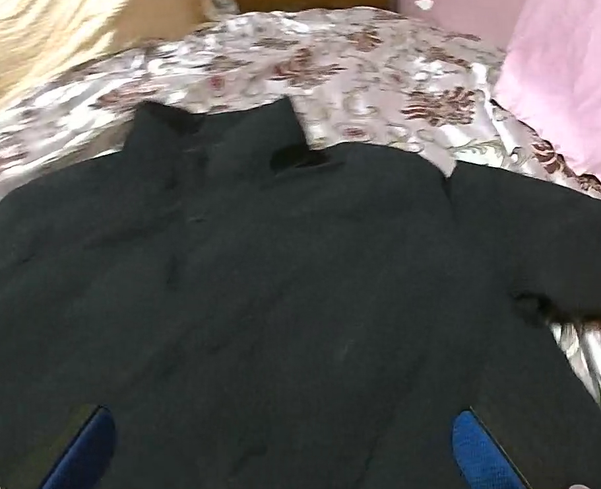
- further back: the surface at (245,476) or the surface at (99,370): The surface at (99,370)
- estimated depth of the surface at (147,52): 1007 mm
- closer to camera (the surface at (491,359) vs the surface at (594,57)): The surface at (491,359)
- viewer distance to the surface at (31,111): 597 mm
